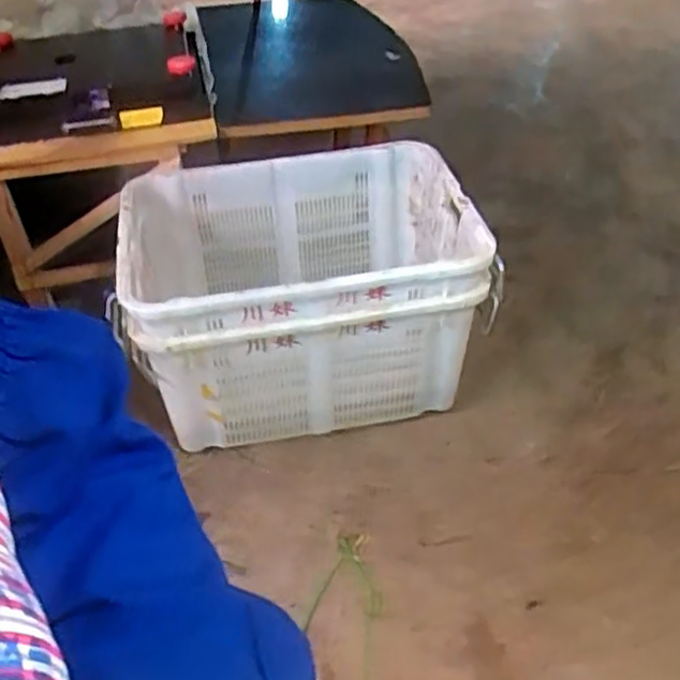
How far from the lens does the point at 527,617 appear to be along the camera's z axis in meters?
1.314

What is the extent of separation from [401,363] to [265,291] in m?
0.360

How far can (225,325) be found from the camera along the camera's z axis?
1306mm

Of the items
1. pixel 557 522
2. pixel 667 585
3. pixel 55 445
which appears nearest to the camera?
pixel 55 445

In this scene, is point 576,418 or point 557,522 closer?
point 557,522

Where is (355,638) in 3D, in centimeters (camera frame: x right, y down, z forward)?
(2.5, 50.8, 129.6)

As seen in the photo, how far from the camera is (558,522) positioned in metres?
1.463

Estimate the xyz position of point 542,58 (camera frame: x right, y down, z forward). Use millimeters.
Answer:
(665, -927, 2399)

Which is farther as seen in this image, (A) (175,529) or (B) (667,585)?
(B) (667,585)

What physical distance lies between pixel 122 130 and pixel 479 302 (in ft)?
2.684

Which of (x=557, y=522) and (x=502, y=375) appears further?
(x=502, y=375)

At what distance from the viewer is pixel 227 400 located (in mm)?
1459

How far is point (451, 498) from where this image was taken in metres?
1.512

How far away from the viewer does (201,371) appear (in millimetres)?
1377

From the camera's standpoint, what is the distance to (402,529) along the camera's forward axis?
145.7 cm

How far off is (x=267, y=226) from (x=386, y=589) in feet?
2.596

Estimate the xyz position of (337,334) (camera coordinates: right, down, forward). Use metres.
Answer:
(-0.006, -0.012, 1.372)

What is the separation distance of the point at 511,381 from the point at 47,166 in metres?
1.109

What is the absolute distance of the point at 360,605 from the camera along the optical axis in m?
1.341

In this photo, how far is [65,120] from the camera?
150.0 cm

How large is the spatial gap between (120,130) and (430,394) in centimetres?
85.9

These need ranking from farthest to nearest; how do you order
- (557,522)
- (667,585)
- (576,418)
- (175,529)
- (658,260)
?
(658,260) > (576,418) > (557,522) > (667,585) > (175,529)

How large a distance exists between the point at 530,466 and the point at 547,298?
17.32 inches
